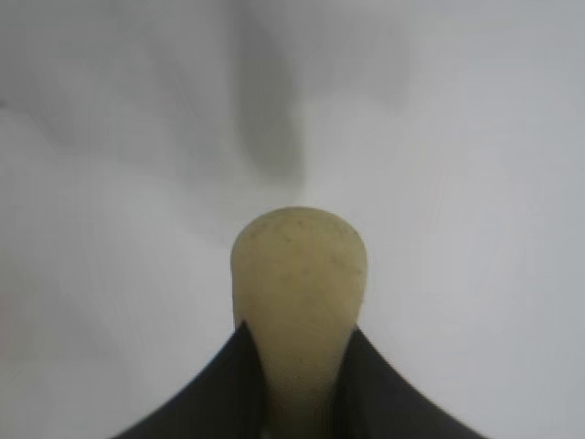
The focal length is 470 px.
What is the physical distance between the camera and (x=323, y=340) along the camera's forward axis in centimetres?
9.3

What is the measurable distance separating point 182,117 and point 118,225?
59 millimetres

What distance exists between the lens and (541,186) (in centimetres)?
19.3

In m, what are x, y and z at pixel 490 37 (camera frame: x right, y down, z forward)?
(0.068, -0.061, 0.167)

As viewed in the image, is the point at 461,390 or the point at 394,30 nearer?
the point at 394,30

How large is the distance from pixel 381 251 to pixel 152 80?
11.8cm

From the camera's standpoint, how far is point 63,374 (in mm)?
248

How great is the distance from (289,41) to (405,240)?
0.316 feet

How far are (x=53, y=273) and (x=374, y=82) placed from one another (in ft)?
0.544

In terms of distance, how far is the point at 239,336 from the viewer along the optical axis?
9.7 centimetres

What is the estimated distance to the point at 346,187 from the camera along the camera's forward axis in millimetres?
196

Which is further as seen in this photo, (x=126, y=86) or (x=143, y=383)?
(x=143, y=383)

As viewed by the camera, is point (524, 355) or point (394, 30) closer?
point (394, 30)

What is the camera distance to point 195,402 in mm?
74

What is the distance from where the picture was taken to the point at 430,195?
197 mm

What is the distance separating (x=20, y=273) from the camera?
22.0 cm

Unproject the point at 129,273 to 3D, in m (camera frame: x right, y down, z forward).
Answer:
(-0.077, 0.029, 0.219)
